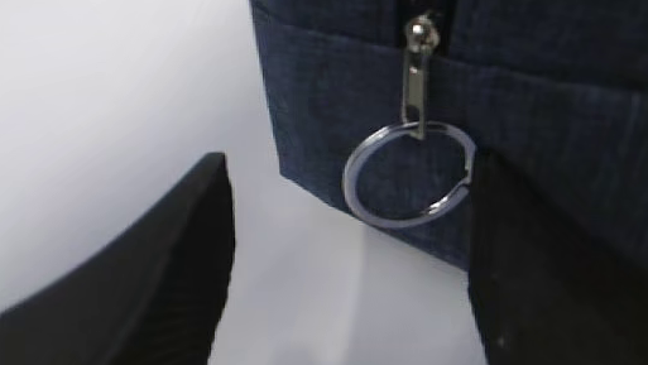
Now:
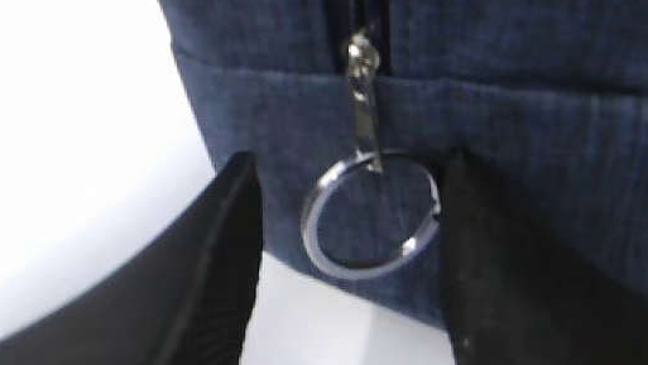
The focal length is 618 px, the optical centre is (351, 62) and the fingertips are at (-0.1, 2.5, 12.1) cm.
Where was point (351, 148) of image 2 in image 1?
[399, 114]
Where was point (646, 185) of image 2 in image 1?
out of view
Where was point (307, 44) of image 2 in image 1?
[375, 16]
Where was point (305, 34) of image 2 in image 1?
[374, 6]
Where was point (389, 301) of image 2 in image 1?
[417, 242]
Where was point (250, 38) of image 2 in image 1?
[323, 3]
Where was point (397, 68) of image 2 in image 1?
[454, 51]
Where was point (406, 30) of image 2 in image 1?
[469, 19]
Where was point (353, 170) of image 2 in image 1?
[397, 134]
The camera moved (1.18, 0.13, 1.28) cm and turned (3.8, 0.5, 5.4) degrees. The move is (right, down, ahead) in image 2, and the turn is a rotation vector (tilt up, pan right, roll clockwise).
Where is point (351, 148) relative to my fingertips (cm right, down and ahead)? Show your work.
Same point in image 1: (399, 114)
Lens distortion: small
Corrected for the turn = (399, 114) rotated by (-3.8, -0.5, -5.4) degrees = (401, 151)
Parallax in x = 401 - 351 = 50 px
Pixels from centre = 401 - 351 = 50 px
Depth = (focal length * move right - pixels from centre * move ahead) / parallax = (618 * 1.18 - 50 * 1.28) / 50 = (729.24 - 64) / 50 = 665.24 / 50 = 13.3 cm
Right of the camera = (x - centre x) * depth / focal length = (351 - 351) * 13.3 / 618 = 0.0 cm
Down from the camera = (y - centre y) * depth / focal length = (148 - 62) * 13.3 / 618 = 1.9 cm
Offset = (right, down, depth) - fingertips = (0.0, 1.9, 13.3) - (-0.1, 2.5, 12.1) = (0.1, -0.6, 1.2) cm
Between the fingers? maybe
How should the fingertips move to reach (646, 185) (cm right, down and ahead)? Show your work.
Same point in image 1: out of view, so can't triangulate
Depth by eye: about 10.5 cm
Right of the camera = (x - centre x) * depth / focal length = (646 - 351) * 10.5 / 618 = 5.0 cm
Down from the camera = (y - centre y) * depth / focal length = (185 - 62) * 10.5 / 618 = 2.1 cm
Offset = (right, down, depth) - fingertips = (5.0, 2.1, 10.5) - (-0.1, 2.5, 12.1) = (5.1, -0.4, -1.6) cm
Between the fingers? no
